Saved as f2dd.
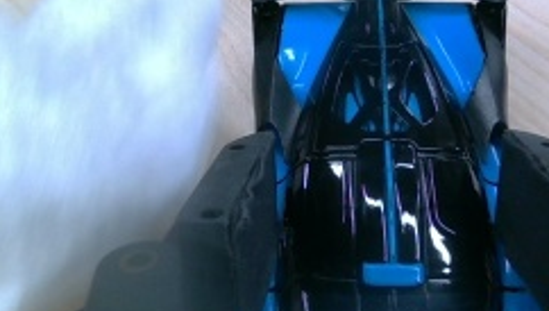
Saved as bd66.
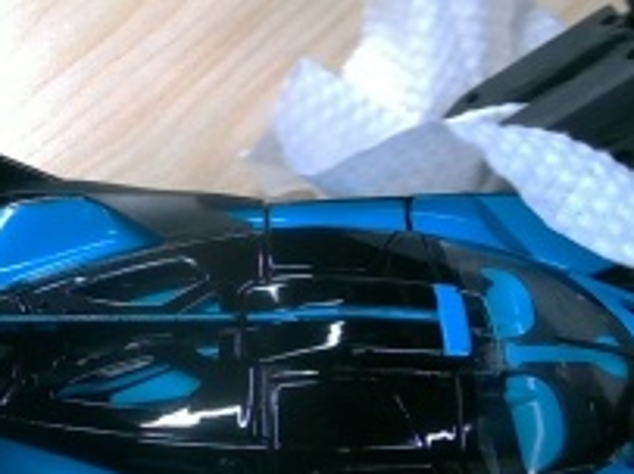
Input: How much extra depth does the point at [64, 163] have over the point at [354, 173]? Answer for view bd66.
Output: 28 mm
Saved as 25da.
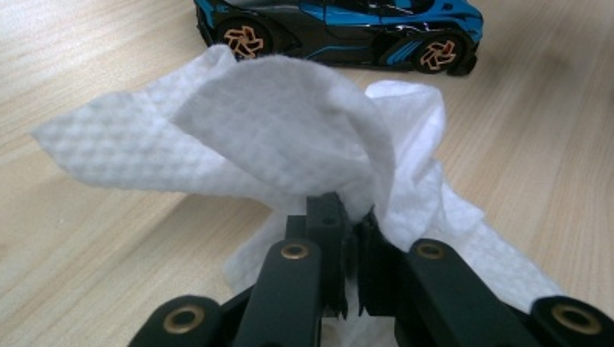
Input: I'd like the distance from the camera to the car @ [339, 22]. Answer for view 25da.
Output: 141 mm
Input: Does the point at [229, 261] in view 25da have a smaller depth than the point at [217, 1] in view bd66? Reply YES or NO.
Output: YES
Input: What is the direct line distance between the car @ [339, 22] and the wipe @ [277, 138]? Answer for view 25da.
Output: 80 mm
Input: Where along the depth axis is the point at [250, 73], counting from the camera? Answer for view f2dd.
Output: 161 mm
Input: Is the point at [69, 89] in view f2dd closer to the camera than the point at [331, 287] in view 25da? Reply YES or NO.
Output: NO
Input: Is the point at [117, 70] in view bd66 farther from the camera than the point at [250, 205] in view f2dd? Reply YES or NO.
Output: YES
